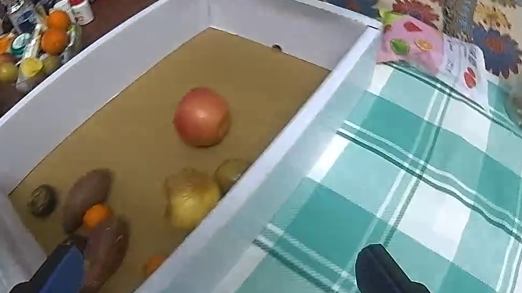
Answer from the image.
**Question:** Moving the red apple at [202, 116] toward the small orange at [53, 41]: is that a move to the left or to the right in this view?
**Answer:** left

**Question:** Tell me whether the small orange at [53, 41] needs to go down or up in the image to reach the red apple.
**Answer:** down

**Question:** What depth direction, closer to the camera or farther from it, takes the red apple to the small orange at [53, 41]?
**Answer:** farther

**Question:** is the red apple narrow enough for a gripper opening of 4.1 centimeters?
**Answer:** nope

